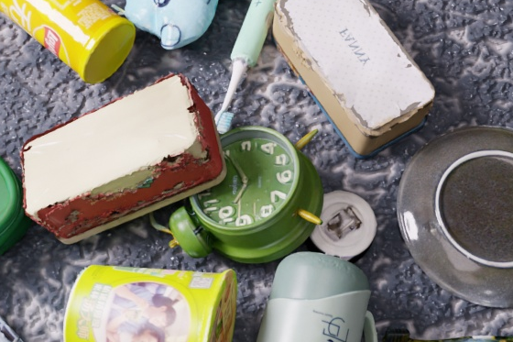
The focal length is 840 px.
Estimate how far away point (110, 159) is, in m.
0.677
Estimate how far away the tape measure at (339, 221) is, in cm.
75.3
